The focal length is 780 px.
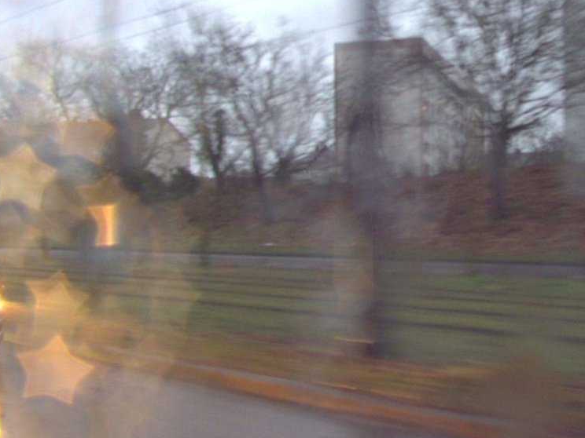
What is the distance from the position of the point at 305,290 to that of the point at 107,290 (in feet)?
12.9

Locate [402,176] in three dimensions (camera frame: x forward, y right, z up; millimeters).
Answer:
(39570, 5622, 2136)

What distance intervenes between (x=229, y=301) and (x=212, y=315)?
2036 mm

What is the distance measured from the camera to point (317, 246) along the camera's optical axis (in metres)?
34.1

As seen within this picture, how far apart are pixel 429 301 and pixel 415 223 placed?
19.9 m

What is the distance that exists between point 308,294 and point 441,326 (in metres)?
5.07

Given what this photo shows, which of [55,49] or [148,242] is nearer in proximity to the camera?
[55,49]

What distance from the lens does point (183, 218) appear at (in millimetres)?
45565

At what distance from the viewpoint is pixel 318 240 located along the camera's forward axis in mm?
35061

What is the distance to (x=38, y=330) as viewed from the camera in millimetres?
10046

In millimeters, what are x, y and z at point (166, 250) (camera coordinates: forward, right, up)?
(40707, -6238, -1507)

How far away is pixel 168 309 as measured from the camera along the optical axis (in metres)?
12.0

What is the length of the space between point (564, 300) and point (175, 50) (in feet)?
53.4

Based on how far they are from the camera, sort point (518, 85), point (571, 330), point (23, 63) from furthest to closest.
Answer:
point (23, 63) → point (518, 85) → point (571, 330)

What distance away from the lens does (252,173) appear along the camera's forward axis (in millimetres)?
45722

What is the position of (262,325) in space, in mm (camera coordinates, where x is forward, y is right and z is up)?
(10154, -367, -1316)

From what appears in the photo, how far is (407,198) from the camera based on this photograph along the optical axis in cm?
3532

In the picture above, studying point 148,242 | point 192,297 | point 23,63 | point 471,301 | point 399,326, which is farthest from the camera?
point 148,242

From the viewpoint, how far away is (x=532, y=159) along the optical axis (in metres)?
33.8

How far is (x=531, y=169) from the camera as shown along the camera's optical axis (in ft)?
108

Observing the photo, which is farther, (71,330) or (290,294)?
(290,294)

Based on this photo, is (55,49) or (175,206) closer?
(55,49)

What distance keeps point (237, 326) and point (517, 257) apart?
18.2m
